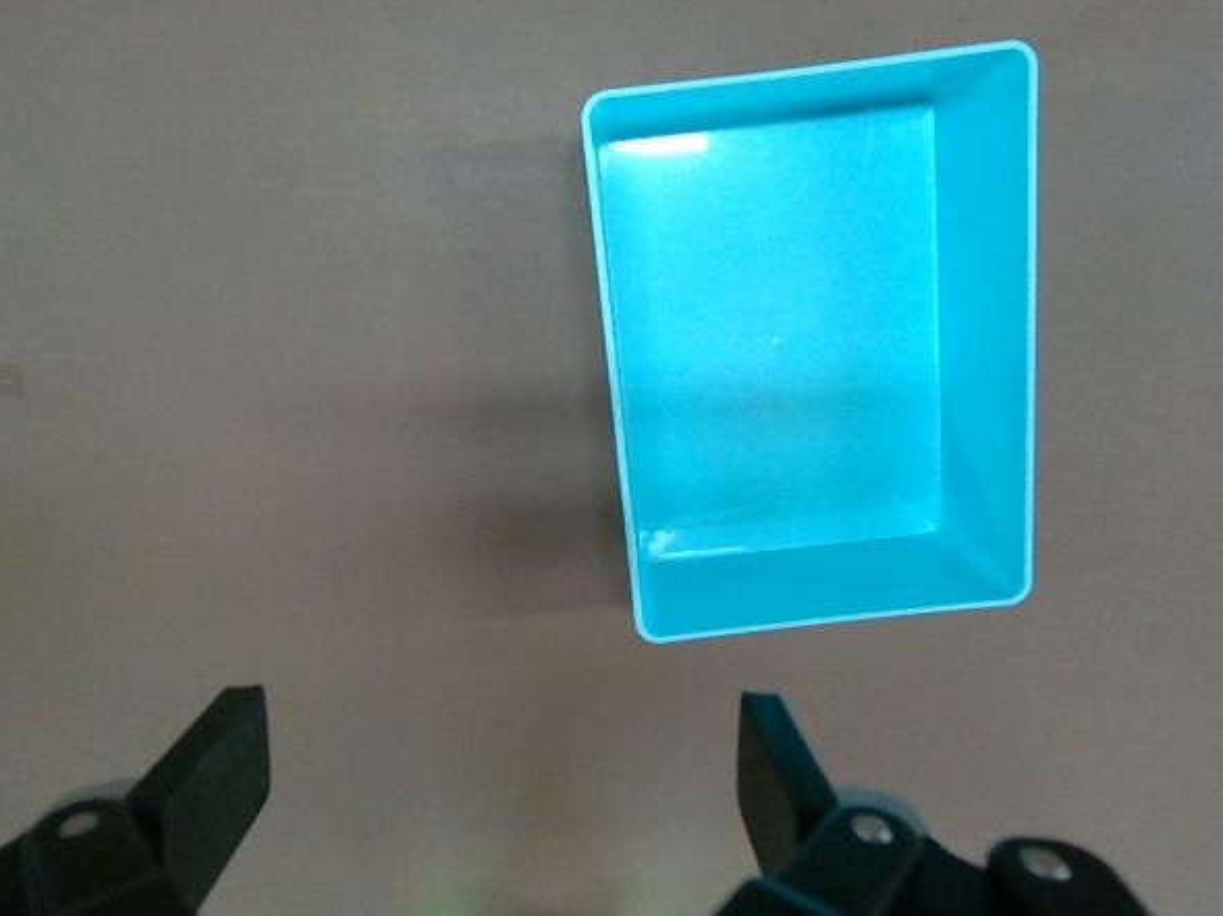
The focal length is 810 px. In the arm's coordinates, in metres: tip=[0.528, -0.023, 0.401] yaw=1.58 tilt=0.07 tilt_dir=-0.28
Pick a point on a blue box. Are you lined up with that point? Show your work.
Blue box: at (814, 231)
Going straight down, the gripper lands at: (553, 400)
Gap right in the image ≈ 0.175 m
Gap up in the image ≈ 0.111 m
Image right, in the arm's axes = (cos(yaw), sin(yaw)) = (cos(1.58), sin(1.58)) = (-0.009, 1.000)
Image up, in the arm's axes = (-sin(yaw), cos(yaw)) = (-1.000, -0.009)
Move = gap right × image right + gap up × image up = 0.175 × (-0.009, 1.000) + 0.111 × (-1.000, -0.009) = (-0.113, 0.174) m
Goal = tip + move = (0.528, -0.023) + (-0.113, 0.174) = (0.415, 0.151) m
Length of the move = √((-0.113)² + 0.174²) = 0.207 m
Lined up (within 0.02 m)? 0.207 ≥ 0.02, so no
